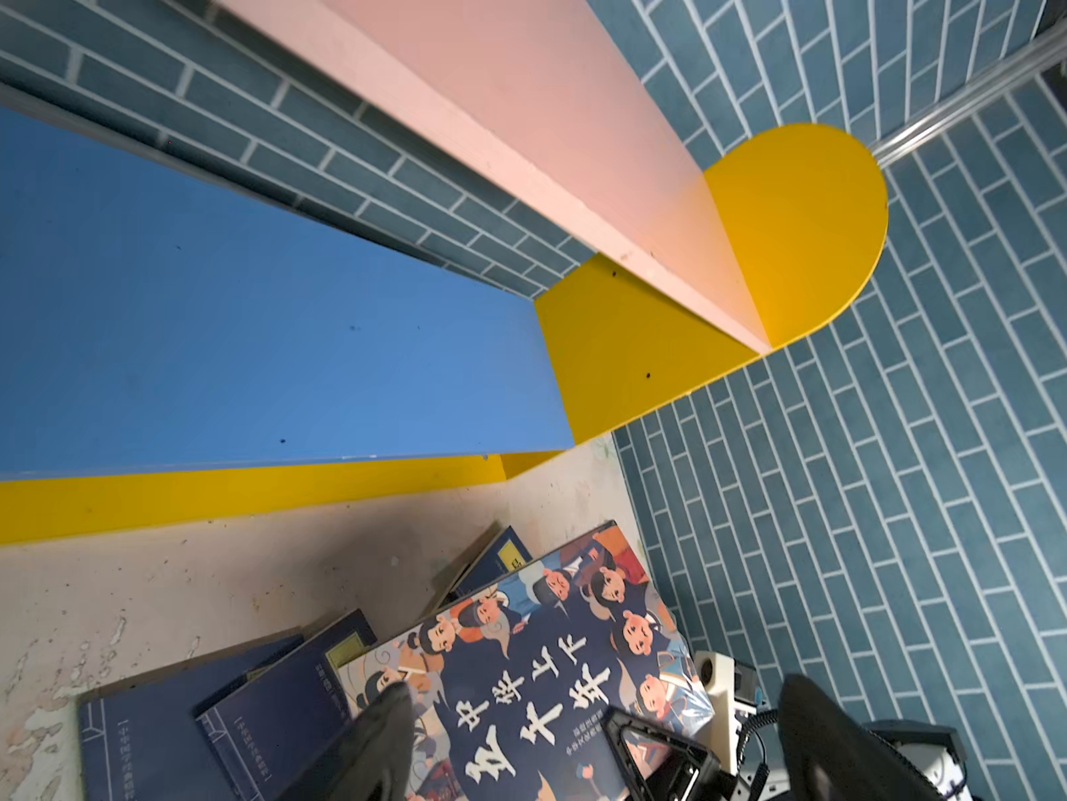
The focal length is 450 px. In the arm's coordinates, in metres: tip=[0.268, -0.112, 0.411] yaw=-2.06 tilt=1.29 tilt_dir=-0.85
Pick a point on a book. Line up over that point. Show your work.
Book: pixel (561, 643)
Spot straight below the gripper: (115, 774)
Gap right in the image ≈ 0.177 m
Gap up in the image ≈ 0.073 m
Image right, in the arm's axes = (cos(yaw), sin(yaw)) = (cos(-2.06), sin(-2.06)) = (-0.470, -0.883)
Image up, in the arm's axes = (-sin(yaw), cos(yaw)) = (0.883, -0.470)
Move = gap right × image right + gap up × image up = 0.177 × (-0.470, -0.883) + 0.073 × (0.883, -0.470) = (-0.019, -0.191) m
New position = tip + move = (0.268, -0.112) + (-0.019, -0.191) = (0.249, -0.303) m
Distance to move = √((-0.019)² + (-0.191)²) = 0.192 m
Lined up before moving (within 0.02 m)? 0.192 ≥ 0.02, so no
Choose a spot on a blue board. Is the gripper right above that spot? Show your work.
Blue board: pixel (196, 332)
Spot straight below the gripper: (115, 774)
Gap right in the image ≈ -0.090 m, after correcting for the viewing angle (in raw pixels, the point is right of the landing spot)
Gap up in the image ≈ 0.212 m
Image right, in the arm's axes = (cos(yaw), sin(yaw)) = (cos(-2.06), sin(-2.06)) = (-0.470, -0.883)
Image up, in the arm's axes = (-sin(yaw), cos(yaw)) = (0.883, -0.470)
Move = gap right × image right + gap up × image up = -0.090 × (-0.470, -0.883) + 0.212 × (0.883, -0.470) = (0.229, -0.020) m
New position = tip + move = (0.268, -0.112) + (0.229, -0.020) = (0.497, -0.132) m
Distance to move = √(0.229² + (-0.020)²) = 0.230 m
Lined up (within 0.02 m)? 0.230 ≥ 0.02, so no
